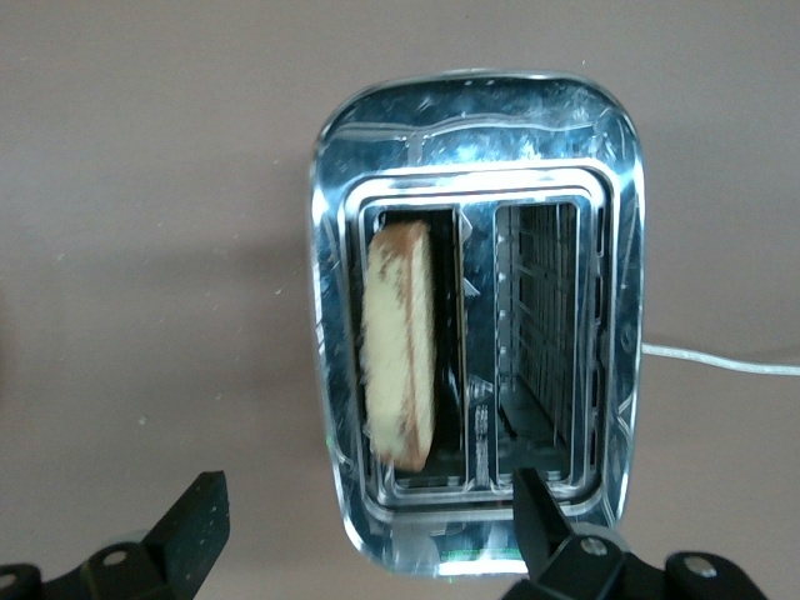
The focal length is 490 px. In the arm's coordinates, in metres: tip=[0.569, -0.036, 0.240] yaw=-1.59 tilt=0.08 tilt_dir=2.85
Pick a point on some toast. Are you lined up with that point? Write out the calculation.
Toast: pixel (401, 375)
Spot straight below the gripper: (378, 421)
Offset right in the image ~ 0.011 m
Offset up in the image ~ 0.020 m
Image right, in the arm's axes = (cos(yaw), sin(yaw)) = (cos(-1.59), sin(-1.59)) = (-0.019, -1.000)
Image up, in the arm's axes = (-sin(yaw), cos(yaw)) = (1.000, -0.019)
Move = offset right * image right + offset up * image up = 0.011 * (-0.019, -1.000) + 0.020 * (1.000, -0.019) = (0.020, -0.011) m
New position = tip + move = (0.569, -0.036) + (0.020, -0.011) = (0.589, -0.047) m
Distance to move = sqrt(0.020**2 + (-0.011)**2) = 0.023 m
Lined up (within 0.02 m)? 0.023 >= 0.02, so no
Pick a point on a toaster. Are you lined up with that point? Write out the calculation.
Toaster: pixel (474, 120)
Spot straight below the gripper: (378, 421)
Offset right in the image ~ 0.042 m
Offset up in the image ~ 0.124 m
Image right, in the arm's axes = (cos(yaw), sin(yaw)) = (cos(-1.59), sin(-1.59)) = (-0.019, -1.000)
Image up, in the arm's axes = (-sin(yaw), cos(yaw)) = (1.000, -0.019)
Move = offset right * image right + offset up * image up = 0.042 * (-0.019, -1.000) + 0.124 * (1.000, -0.019) = (0.123, -0.044) m
New position = tip + move = (0.569, -0.036) + (0.123, -0.044) = (0.692, -0.080) m
Distance to move = sqrt(0.123**2 + (-0.044)**2) = 0.131 m
Lined up (within 0.02 m)? 0.131 >= 0.02, so no
